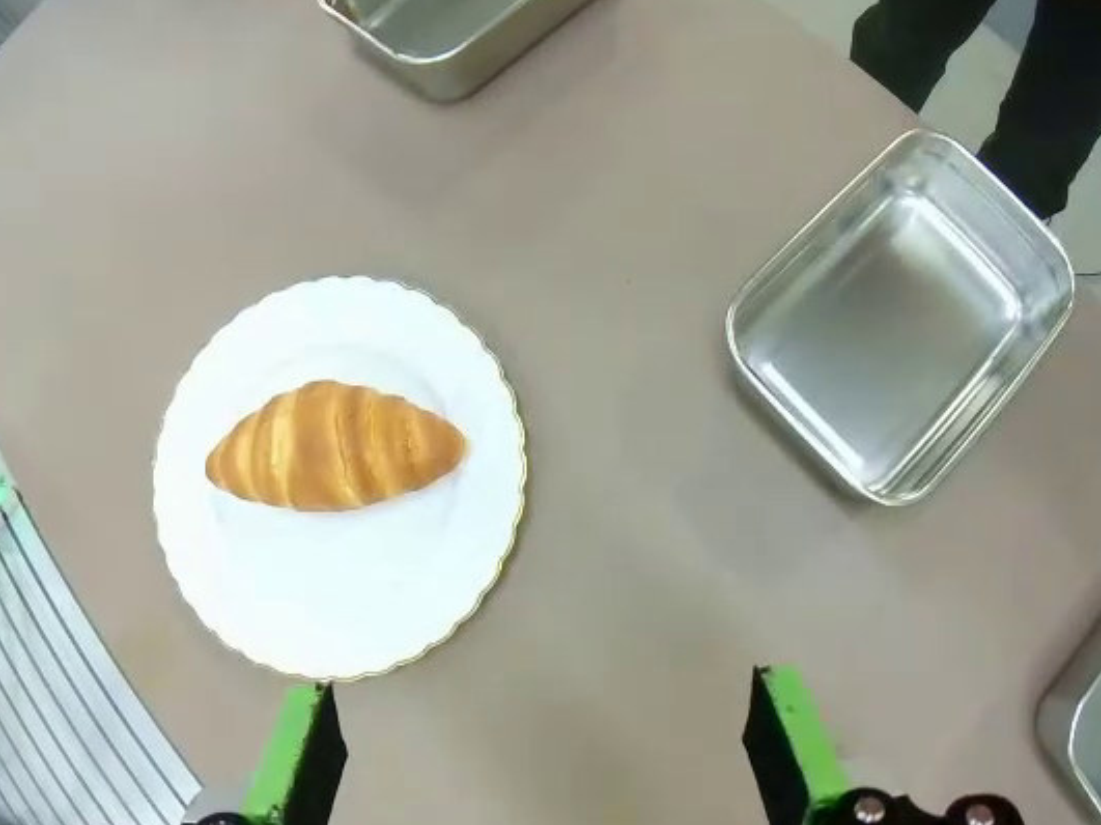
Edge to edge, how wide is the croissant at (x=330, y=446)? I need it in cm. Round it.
Approximately 7 cm
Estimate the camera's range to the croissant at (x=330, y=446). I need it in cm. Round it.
Approximately 36 cm
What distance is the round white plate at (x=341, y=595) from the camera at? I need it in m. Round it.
Approximately 0.39 m
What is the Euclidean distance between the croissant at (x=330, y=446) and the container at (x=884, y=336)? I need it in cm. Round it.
Approximately 30 cm
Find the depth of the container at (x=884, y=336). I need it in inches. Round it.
Approximately 14 in
